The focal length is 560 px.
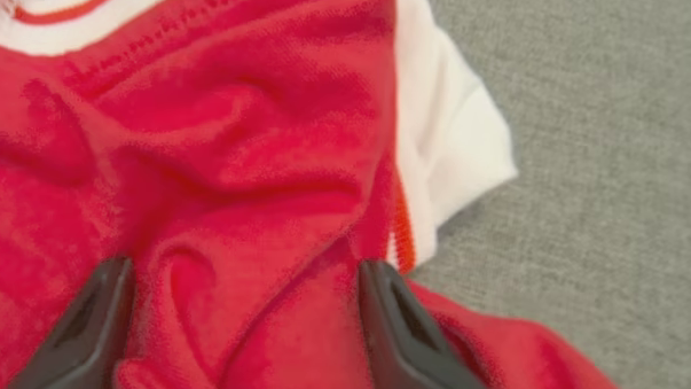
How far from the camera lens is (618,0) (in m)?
0.16

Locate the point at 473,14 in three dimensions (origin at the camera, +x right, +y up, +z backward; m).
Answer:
(0.030, 0.043, -0.149)

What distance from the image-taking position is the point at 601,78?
14.2 centimetres

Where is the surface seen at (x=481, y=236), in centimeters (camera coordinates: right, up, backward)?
(2.6, -0.9, -11.7)

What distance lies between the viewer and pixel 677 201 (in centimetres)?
12.6

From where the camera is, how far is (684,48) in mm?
152

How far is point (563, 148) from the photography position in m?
0.13

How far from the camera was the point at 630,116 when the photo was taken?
13.6 centimetres

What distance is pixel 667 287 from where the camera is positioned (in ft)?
0.38

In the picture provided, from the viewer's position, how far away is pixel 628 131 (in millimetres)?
134

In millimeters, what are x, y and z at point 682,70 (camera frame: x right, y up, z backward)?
(76, 28, -147)

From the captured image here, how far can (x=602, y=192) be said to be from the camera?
0.12 m
